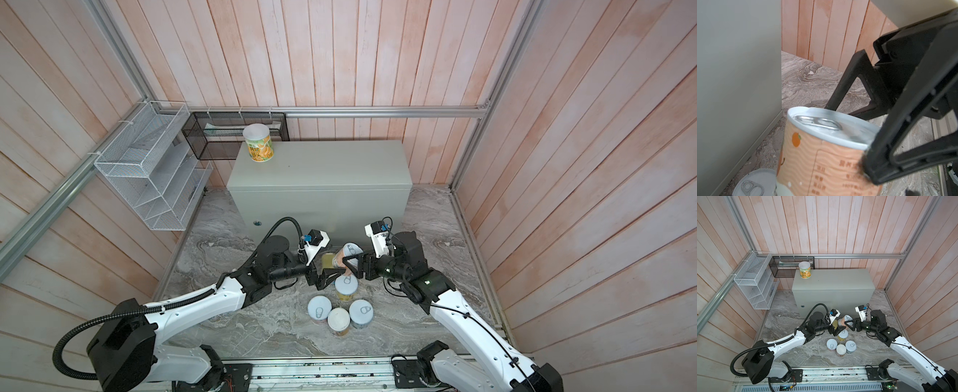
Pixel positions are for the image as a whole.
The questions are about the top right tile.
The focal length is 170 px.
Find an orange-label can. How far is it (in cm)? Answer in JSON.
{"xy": [828, 171], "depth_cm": 8.6}
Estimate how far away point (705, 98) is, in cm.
19.3
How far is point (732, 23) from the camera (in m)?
0.193
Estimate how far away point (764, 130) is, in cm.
35.9
